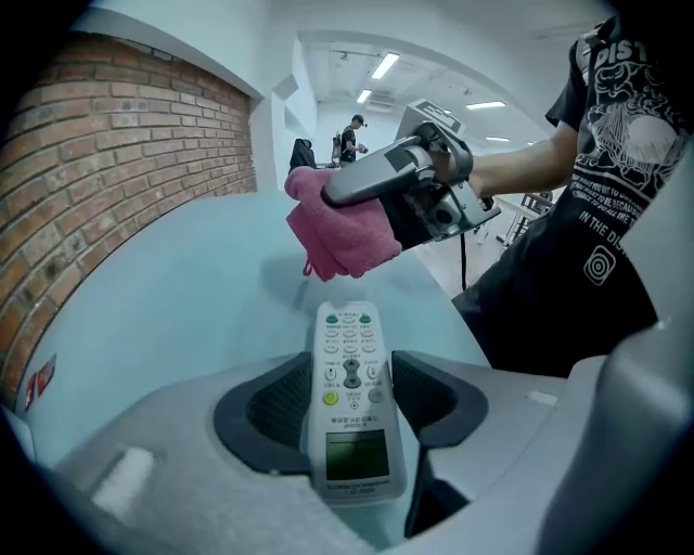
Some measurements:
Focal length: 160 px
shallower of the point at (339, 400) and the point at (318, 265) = The point at (339, 400).
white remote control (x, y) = (351, 397)
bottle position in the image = No bottle visible.
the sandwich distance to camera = Can't see any sandwich.
